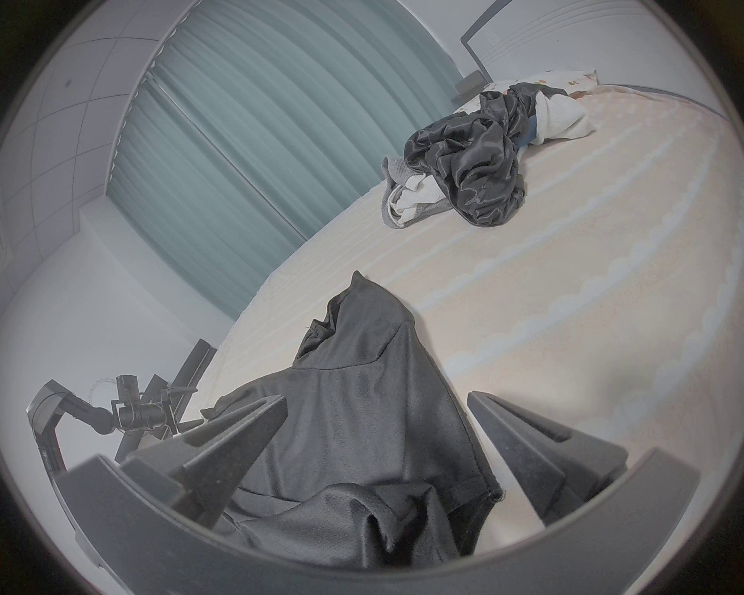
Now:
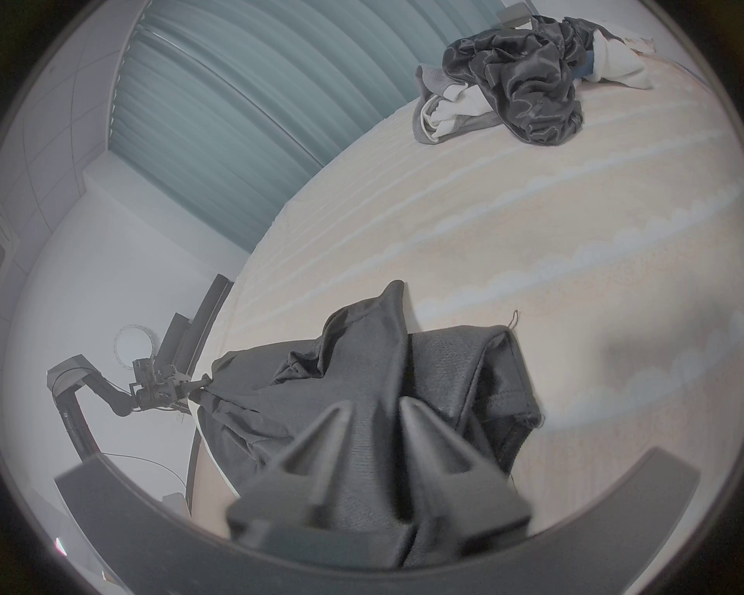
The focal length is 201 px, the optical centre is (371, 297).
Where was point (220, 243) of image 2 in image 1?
[204, 307]
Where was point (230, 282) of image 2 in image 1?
[213, 349]
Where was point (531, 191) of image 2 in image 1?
[477, 275]
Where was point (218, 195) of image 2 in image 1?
[206, 260]
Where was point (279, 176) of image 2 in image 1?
[265, 247]
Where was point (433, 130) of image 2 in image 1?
[398, 216]
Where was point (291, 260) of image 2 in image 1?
[275, 336]
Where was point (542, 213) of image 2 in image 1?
[486, 295]
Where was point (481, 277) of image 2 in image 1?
[436, 358]
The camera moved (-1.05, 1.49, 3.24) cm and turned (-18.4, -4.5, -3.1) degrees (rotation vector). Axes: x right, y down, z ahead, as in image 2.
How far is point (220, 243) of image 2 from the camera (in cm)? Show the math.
In image 1: (204, 307)
Lens distortion: too large to triangulate
Depth by eye ≈ 201.3 cm
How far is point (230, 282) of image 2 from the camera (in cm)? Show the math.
In image 1: (213, 349)
Lens distortion: too large to triangulate
Depth by eye ≈ 203.3 cm
